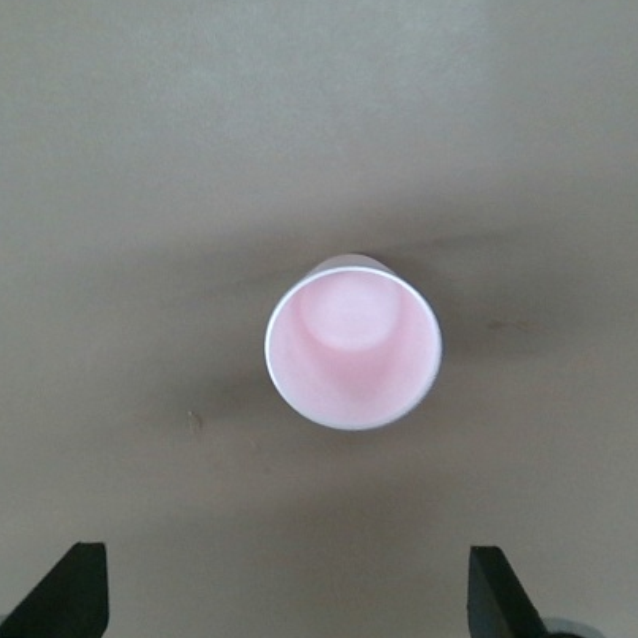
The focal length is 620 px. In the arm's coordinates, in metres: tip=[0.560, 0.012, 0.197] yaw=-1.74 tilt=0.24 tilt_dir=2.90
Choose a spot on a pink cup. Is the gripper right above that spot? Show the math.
Pink cup: at (353, 336)
Spot straight below the gripper: (316, 328)
Offset right in the image ~ 0.021 m
Offset up in the image ~ -0.006 m
Image right, in the arm's axes = (cos(yaw), sin(yaw)) = (cos(-1.74), sin(-1.74)) = (-0.168, -0.986)
Image up, in the arm's axes = (-sin(yaw), cos(yaw)) = (0.986, -0.168)
Move = offset right * image right + offset up * image up = 0.021 * (-0.168, -0.986) + (-0.006) * (0.986, -0.168) = (-0.009, -0.020) m
Target = tip + move = (0.560, 0.012) + (-0.009, -0.020) = (0.551, -0.008) m
Distance to move = sqrt((-0.009)**2 + (-0.020)**2) = 0.022 m
Lined up (within 0.02 m)? 0.022 >= 0.02, so no
